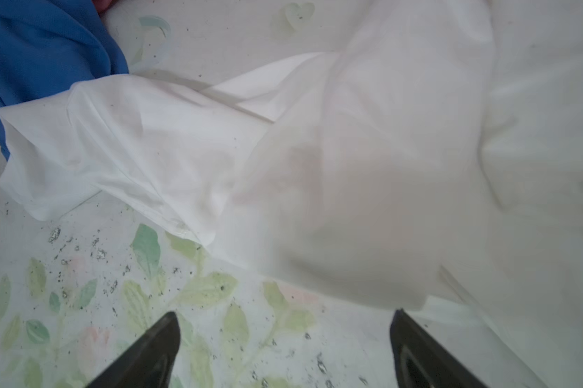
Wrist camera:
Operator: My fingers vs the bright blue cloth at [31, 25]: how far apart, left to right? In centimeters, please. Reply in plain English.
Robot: The side offset from the fingertips to the bright blue cloth at [31, 25] works out to 27.6 cm left.
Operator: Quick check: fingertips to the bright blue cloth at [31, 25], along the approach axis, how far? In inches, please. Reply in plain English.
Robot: For the fingertips to be even with the bright blue cloth at [31, 25], the arm must advance 9.8 in.
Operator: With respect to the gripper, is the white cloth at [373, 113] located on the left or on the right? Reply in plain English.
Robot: To line up with the white cloth at [373, 113], the gripper must shift right.
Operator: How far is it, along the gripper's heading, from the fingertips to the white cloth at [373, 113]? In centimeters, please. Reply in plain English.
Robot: Counting only the direction the gripper points, the white cloth at [373, 113] is ahead of the jaw tips by 9.6 cm.
